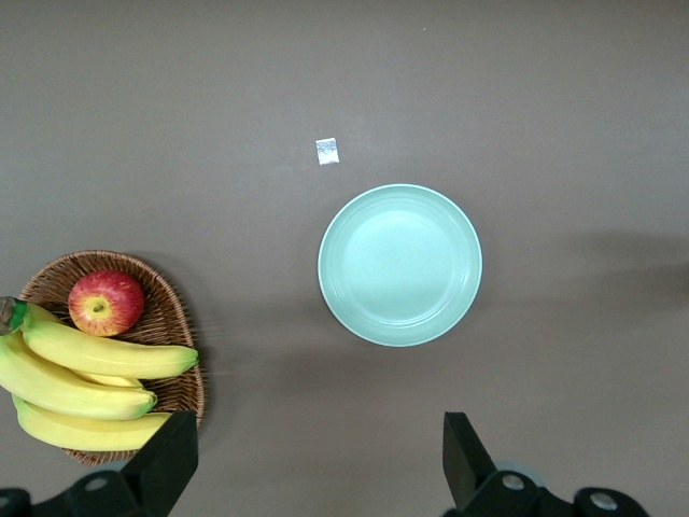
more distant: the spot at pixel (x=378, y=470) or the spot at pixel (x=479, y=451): spot at pixel (x=378, y=470)
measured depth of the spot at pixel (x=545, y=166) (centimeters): 51
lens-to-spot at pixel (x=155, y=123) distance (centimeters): 50
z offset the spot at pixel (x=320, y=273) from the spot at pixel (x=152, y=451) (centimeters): 38
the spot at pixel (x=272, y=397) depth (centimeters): 54
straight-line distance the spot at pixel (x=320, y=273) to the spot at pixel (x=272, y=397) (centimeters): 18
